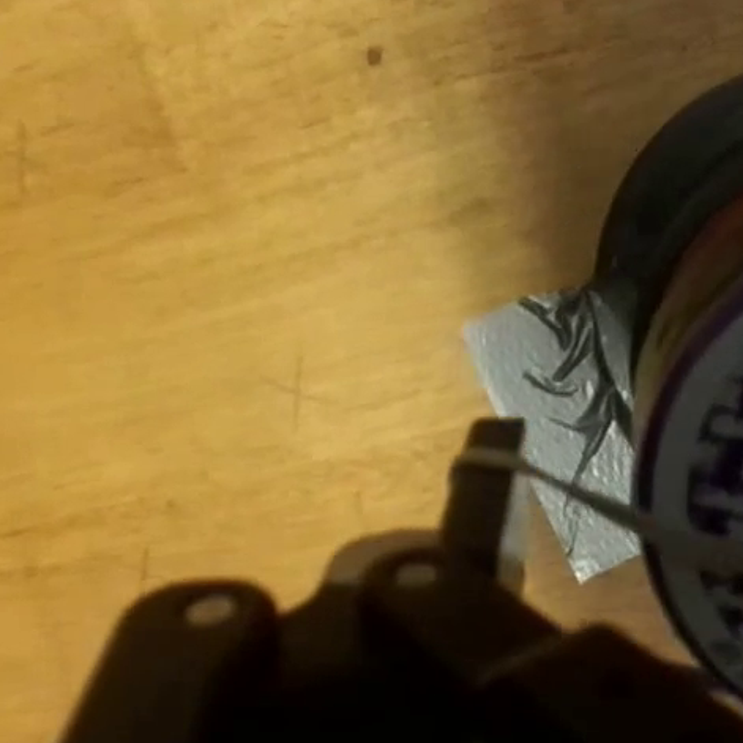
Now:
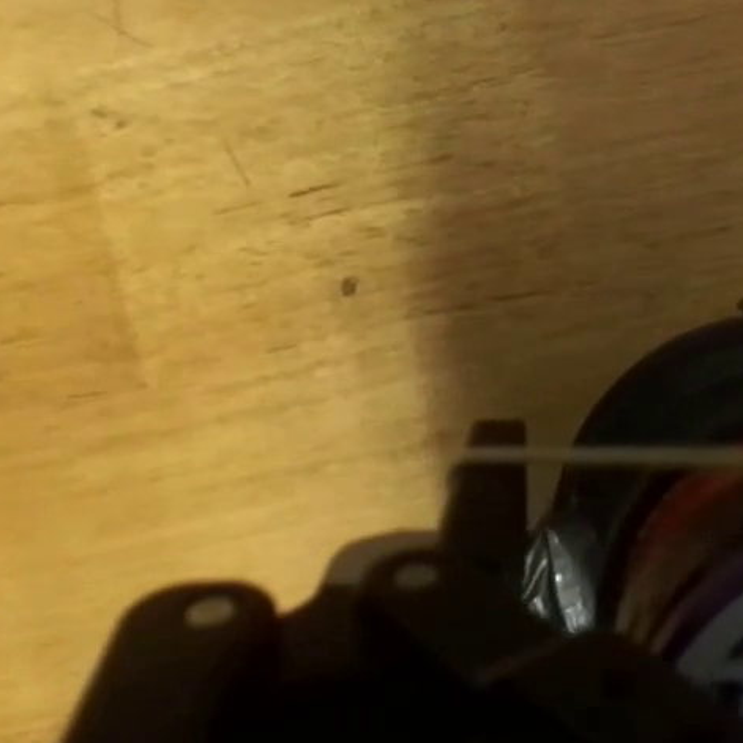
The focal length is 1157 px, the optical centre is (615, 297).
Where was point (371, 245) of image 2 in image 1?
[394, 10]
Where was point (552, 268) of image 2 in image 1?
[580, 24]
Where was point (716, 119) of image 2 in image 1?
out of view
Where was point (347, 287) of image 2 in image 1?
[373, 57]
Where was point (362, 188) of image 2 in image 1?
out of view
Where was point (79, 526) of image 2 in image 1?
[139, 310]
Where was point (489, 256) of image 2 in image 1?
[515, 15]
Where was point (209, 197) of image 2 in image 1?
out of view
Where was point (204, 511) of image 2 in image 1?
[256, 291]
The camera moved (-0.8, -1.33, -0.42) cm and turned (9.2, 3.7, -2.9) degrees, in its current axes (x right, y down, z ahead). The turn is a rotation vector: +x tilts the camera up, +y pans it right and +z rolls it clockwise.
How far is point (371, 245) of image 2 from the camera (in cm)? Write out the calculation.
Same point in image 1: (394, 10)
Lens distortion: small
With the camera's turn undone = (394, 10) rotated by (-9.2, -3.7, 2.9) degrees = (333, 186)
Parallax in y = 186 - 245 = -59 px
Pixels from centre = 186 - 297 = -111 px
Depth = (focal length × move down - pixels from centre × move ahead) / parallax = (1157 × (-1.33) - (-111) × (-0.42)) / (-59) = (-1538.81 - 46.62) / (-59) = -1585.43 / (-59) = 26.9 cm
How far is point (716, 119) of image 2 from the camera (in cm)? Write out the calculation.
Same point in image 1: out of view, so can't triangulate
Depth by eye ≈ 26.2 cm
